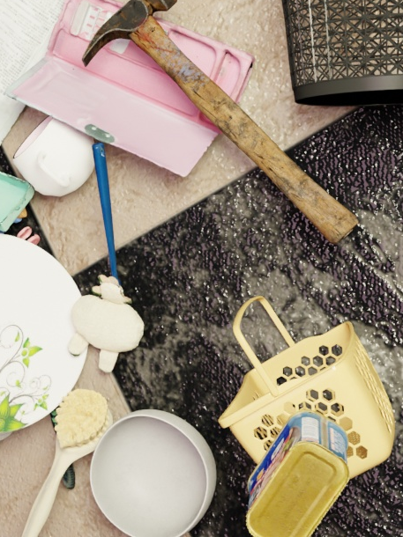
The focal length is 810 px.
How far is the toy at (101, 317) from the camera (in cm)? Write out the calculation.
Opposite edges: (123, 290), (69, 351)
Actual span: about 9.2 cm
Span in pixels = sqrt((123 - 69)^2 + (351 - 290)^2) = 81 px
Distance = focal length * actual span / span in pixels = 810 * 9.2 / 81 = 92.0 cm
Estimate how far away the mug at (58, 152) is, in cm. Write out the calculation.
Opposite edges: (85, 134), (36, 191)
Actual span: about 8.5 cm
Span in pixels = sqrt((85 - 36)^2 + (191 - 134)^2) = 75 px
Distance = focal length * actual span / span in pixels = 810 * 8.5 / 75 = 91.8 cm
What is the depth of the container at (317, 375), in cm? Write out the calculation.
Opposite edges: (257, 295), (257, 463)
Actual span: about 15.8 cm
Span in pixels = 463 - 295 = 168 px
Distance = focal length * actual span / span in pixels = 810 * 15.8 / 168 = 76.2 cm
